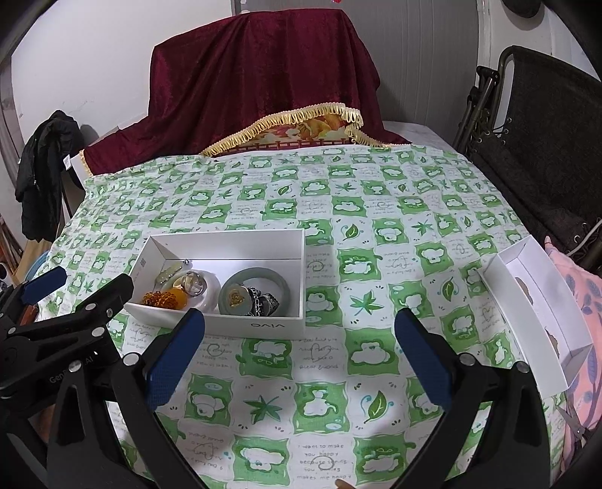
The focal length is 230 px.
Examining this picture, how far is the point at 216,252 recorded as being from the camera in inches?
9.87

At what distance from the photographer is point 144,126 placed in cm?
36.0

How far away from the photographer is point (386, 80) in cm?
53.1

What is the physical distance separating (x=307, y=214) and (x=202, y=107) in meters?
0.322

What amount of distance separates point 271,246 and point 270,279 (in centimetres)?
3.4

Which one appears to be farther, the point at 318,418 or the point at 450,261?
the point at 450,261

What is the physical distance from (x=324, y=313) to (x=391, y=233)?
0.438 feet

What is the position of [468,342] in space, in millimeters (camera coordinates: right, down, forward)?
(162, 93, 164)

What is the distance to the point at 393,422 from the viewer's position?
132mm

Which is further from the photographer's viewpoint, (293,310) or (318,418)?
(293,310)

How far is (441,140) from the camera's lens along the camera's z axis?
511 millimetres

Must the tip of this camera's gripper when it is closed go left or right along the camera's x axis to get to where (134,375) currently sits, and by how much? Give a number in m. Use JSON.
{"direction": "left", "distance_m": 0.056}

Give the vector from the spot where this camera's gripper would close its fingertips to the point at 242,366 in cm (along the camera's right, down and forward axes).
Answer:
(-5.1, 6.8, 4.8)

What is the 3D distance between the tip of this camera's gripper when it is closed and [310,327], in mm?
81

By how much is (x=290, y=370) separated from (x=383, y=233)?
18.8cm

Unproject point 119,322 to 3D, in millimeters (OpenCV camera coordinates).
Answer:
(-212, 89, 199)

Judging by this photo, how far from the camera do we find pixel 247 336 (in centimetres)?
19.3

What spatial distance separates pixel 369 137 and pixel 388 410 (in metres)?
0.485

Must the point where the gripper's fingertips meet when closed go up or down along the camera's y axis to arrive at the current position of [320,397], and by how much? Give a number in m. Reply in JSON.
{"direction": "down", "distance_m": 0.084}

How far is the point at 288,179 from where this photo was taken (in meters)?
0.361

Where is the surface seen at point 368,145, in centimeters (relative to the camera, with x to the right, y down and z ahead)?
(15.0, -21.6, 44.9)

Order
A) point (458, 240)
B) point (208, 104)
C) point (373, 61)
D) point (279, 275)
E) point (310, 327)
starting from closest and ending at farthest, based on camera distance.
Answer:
1. point (310, 327)
2. point (279, 275)
3. point (458, 240)
4. point (208, 104)
5. point (373, 61)

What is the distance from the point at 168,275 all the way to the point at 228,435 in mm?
185

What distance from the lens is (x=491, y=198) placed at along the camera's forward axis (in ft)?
1.016

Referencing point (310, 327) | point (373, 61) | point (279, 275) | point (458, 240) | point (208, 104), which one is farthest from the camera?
point (373, 61)

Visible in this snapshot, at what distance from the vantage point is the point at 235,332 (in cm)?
18.6
